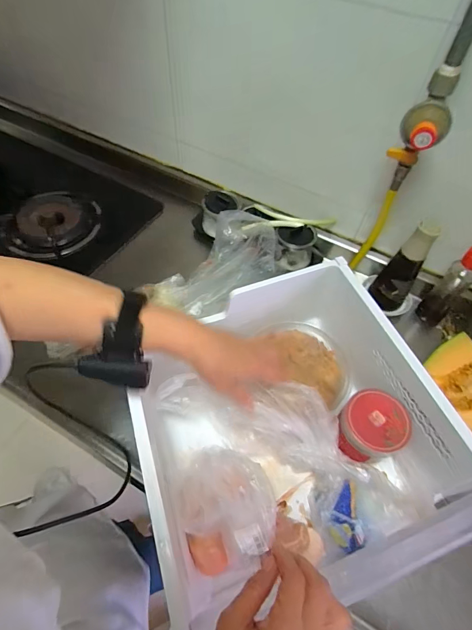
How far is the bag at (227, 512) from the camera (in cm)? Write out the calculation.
Endpoints: (217, 448), (217, 574)
Real span ≈ 15.3 cm
Apparent span = 574 - 448 = 126 px
Focal length ≈ 350 px
Depth = focal length * real span / apparent span = 350 * 15.3 / 126 = 42.5 cm
